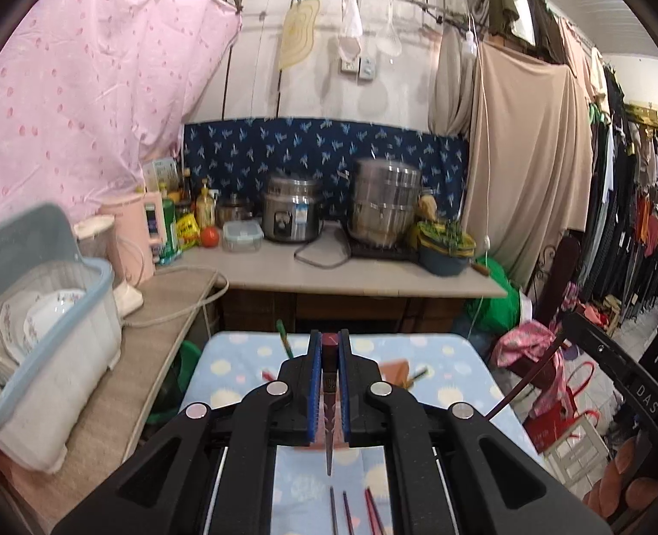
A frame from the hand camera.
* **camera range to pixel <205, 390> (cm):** 43.9
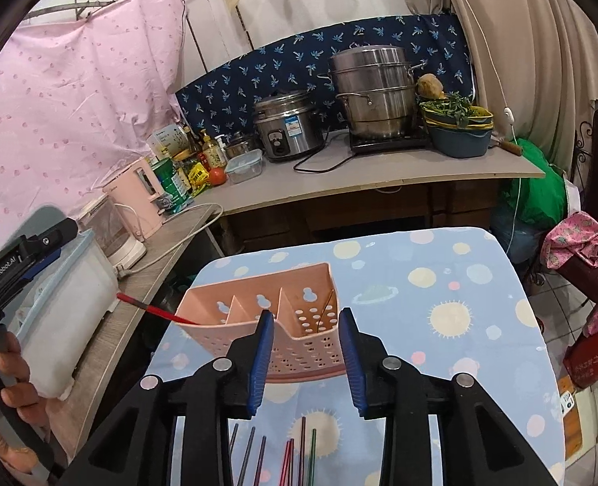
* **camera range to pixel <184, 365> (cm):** 36.6
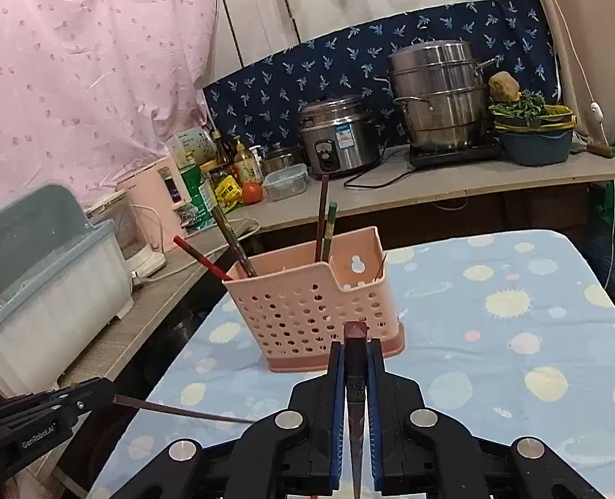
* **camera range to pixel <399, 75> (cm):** 86.6
